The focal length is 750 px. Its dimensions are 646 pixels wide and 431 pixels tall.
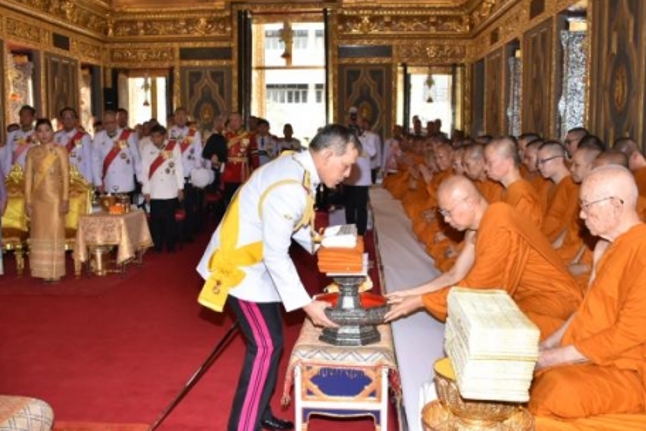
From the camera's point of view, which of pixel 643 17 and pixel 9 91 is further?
pixel 9 91

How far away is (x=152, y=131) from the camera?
876 cm

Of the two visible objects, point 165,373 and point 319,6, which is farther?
point 319,6

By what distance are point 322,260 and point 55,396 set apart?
1963 millimetres

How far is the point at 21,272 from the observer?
7696 mm

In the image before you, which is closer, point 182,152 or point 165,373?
point 165,373

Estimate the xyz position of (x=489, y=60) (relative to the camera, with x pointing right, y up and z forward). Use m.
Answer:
(2.99, 2.79, 13.59)

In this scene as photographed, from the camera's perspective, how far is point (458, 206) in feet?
11.5

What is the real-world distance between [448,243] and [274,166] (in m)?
2.92

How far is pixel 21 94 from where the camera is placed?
12.3 meters

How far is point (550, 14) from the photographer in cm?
925

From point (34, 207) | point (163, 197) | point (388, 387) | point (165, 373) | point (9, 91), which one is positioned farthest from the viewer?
point (9, 91)

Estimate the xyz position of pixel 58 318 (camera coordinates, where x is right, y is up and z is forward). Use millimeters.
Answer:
(-2115, -822, 5973)

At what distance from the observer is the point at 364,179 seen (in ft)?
33.0

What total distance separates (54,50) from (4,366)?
9.51 metres

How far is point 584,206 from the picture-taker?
2769mm

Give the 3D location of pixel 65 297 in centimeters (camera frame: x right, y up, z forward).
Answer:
(-231, -73, 672)

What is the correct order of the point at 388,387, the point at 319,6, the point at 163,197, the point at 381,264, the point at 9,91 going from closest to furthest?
the point at 388,387 → the point at 381,264 → the point at 163,197 → the point at 9,91 → the point at 319,6

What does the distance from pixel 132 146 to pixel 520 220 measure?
6702 mm

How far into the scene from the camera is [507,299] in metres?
2.20

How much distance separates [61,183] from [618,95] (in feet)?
17.6

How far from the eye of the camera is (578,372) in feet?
8.73

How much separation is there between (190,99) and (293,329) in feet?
35.9
